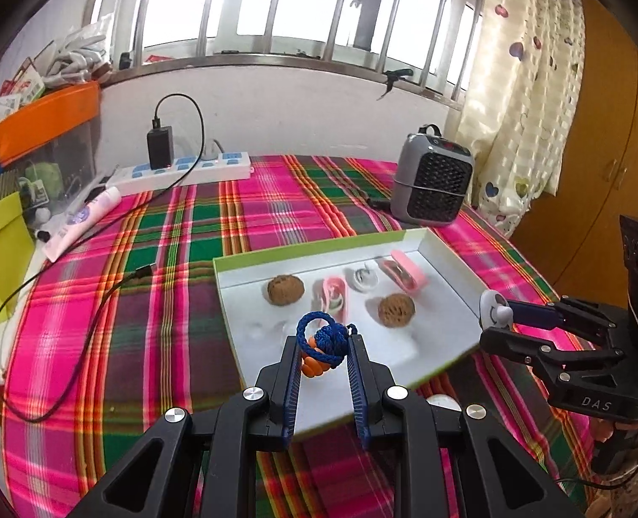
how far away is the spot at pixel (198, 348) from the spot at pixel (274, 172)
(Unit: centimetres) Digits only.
34.9
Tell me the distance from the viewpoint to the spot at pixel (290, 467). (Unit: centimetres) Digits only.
12.0
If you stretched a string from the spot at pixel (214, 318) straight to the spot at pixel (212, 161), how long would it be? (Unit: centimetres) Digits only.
30.1
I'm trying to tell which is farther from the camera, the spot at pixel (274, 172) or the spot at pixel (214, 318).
spot at pixel (274, 172)
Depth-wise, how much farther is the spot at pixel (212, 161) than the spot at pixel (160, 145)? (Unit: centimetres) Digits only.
5.9
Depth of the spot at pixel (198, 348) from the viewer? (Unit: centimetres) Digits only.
17.3
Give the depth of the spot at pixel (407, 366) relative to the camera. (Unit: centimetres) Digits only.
18.6
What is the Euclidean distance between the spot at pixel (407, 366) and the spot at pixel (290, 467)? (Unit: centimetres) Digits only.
11.8
